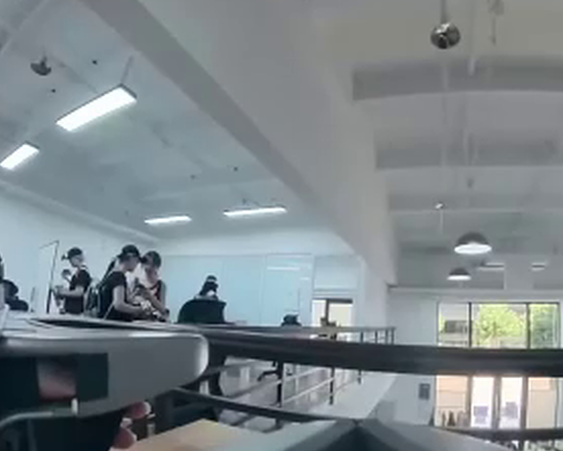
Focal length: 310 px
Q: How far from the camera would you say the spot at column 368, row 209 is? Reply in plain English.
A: The z-distance from the camera to the spot at column 368, row 209 is 451.4 centimeters.
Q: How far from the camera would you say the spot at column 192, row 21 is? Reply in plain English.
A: The z-distance from the camera to the spot at column 192, row 21 is 133.8 centimeters.
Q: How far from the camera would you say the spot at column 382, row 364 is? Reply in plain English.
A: The z-distance from the camera to the spot at column 382, row 364 is 75.1 centimeters.
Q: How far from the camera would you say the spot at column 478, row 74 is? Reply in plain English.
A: The z-distance from the camera to the spot at column 478, row 74 is 279.7 centimeters.
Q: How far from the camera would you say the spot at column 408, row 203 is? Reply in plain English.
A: The z-distance from the camera to the spot at column 408, row 203 is 561.5 centimeters.
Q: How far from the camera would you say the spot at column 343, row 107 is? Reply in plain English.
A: The z-distance from the camera to the spot at column 343, row 107 is 334.6 centimeters.
